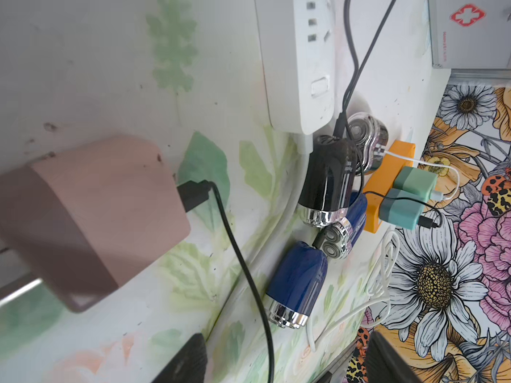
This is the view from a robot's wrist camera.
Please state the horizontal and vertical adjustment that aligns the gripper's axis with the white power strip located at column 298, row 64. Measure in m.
Aligning the claw with the white power strip located at column 298, row 64 in the gripper's own frame takes 0.005 m right and 0.094 m up.
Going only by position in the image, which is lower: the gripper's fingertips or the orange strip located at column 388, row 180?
In the image, the gripper's fingertips appear lower than the orange strip located at column 388, row 180.
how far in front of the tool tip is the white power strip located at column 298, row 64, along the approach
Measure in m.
I'd say 0.084 m.
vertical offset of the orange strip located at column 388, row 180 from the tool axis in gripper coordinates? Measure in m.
In gripper coordinates, the vertical correction needed to align with the orange strip located at column 388, row 180 is 0.032 m down.
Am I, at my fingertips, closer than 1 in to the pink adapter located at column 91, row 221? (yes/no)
No
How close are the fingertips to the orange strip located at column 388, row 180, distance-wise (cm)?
Around 29.9 cm to the orange strip located at column 388, row 180.
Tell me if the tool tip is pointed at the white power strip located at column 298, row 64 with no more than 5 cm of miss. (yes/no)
No
